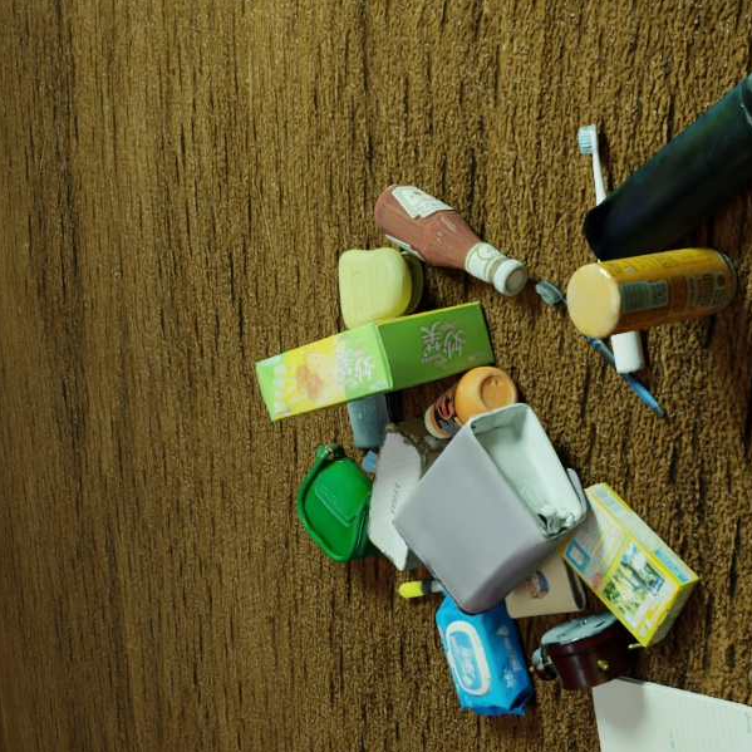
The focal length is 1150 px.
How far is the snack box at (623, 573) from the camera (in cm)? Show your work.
Opposite edges: (584, 490), (688, 598)
Real span ≈ 14.3 cm
Span in pixels = √((688 − 584)² + (598 − 490)²) = 150 px
Depth = focal length × real span ÷ span in pixels = 1150 × 14.3 ÷ 150 = 109.6 cm
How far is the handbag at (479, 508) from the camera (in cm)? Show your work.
Opposite edges: (421, 562), (549, 439)
Real span ≈ 17.9 cm
Span in pixels = √((549 − 421)² + (562 − 439)²) = 178 px
Depth = focal length × real span ÷ span in pixels = 1150 × 17.9 ÷ 178 = 115.6 cm
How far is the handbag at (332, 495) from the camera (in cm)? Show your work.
Opposite edges: (330, 443), (341, 563)
Real span ≈ 14.9 cm
Span in pixels = √((341 − 330)² + (563 − 443)²) = 121 px
Depth = focal length × real span ÷ span in pixels = 1150 × 14.9 ÷ 121 = 141.6 cm
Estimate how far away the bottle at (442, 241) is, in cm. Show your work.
Opposite edges: (378, 197), (525, 286)
Real span ≈ 17.5 cm
Span in pixels = √((525 − 378)² + (286 − 197)²) = 172 px
Depth = focal length × real span ÷ span in pixels = 1150 × 17.5 ÷ 172 = 117.0 cm
